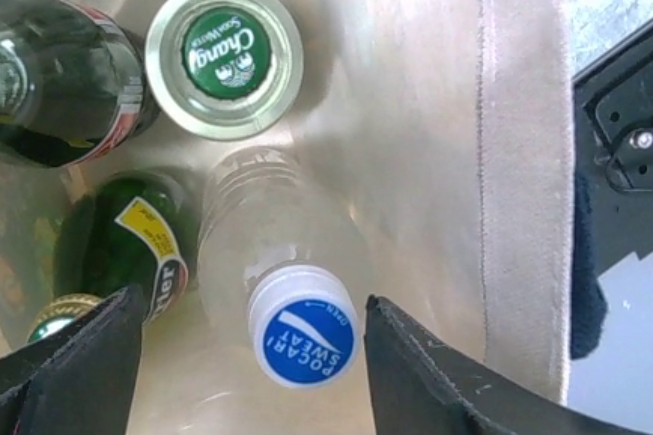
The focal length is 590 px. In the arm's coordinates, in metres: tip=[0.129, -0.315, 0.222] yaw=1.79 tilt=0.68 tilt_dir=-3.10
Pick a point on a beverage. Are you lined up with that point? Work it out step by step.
Beverage: pixel (27, 77)
Where the gripper would land if lowered straight down: (249, 288)
Offset right in the image ≈ -0.053 m
Offset up in the image ≈ 0.056 m
Image right, in the arm's axes = (cos(yaw), sin(yaw)) = (cos(1.79), sin(1.79)) = (-0.217, 0.976)
Image up, in the arm's axes = (-sin(yaw), cos(yaw)) = (-0.976, -0.217)
Move = offset right · image right + offset up · image up = -0.053 · (-0.217, 0.976) + 0.056 · (-0.976, -0.217) = (-0.043, -0.064) m
Goal = tip + move = (0.129, -0.315) + (-0.043, -0.064) = (0.086, -0.379) m
Length of the move = √((-0.043)² + (-0.064)²) = 0.077 m
Lined up (within 0.02 m)? 0.077 ≥ 0.02, so no
